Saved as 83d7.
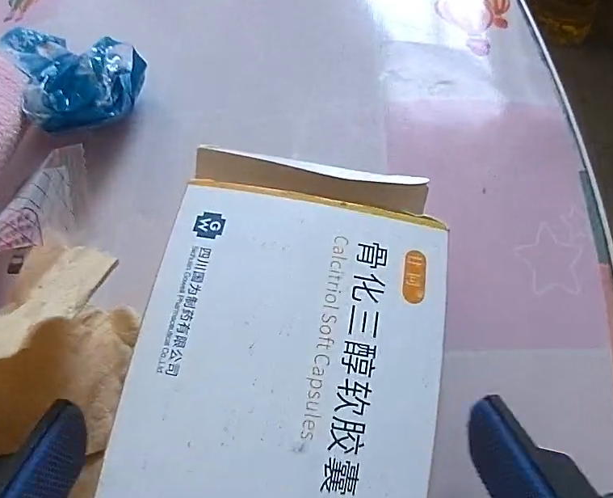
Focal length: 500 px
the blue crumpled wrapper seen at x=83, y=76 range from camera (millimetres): 182
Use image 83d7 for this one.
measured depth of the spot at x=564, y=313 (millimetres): 144
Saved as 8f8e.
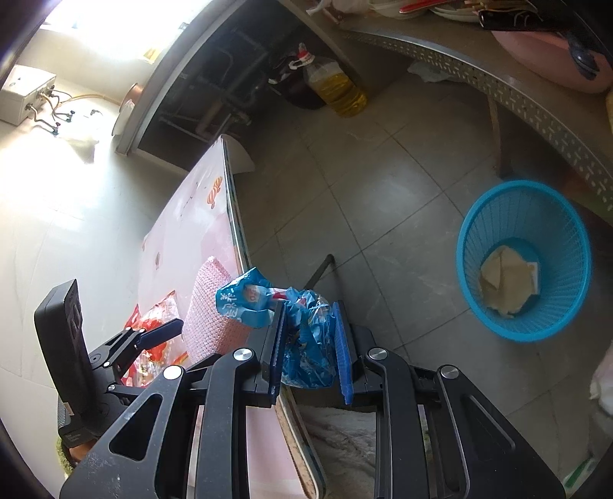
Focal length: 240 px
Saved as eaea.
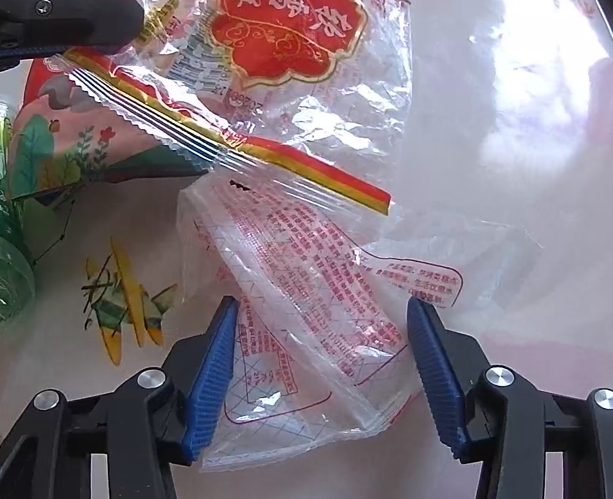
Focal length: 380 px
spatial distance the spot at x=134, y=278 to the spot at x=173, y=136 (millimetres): 107
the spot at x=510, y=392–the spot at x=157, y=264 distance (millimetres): 176
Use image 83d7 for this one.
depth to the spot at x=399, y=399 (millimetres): 103
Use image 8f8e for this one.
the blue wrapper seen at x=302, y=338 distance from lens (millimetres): 112
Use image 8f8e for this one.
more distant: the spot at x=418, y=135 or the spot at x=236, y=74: spot at x=236, y=74
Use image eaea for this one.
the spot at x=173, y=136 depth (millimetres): 116
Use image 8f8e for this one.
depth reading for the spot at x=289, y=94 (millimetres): 921
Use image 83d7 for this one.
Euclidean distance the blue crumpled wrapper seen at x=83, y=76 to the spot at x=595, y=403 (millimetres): 220
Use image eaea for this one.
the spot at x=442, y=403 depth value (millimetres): 83
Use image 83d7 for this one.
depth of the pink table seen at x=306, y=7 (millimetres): 226
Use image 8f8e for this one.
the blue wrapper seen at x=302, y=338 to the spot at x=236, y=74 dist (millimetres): 1391
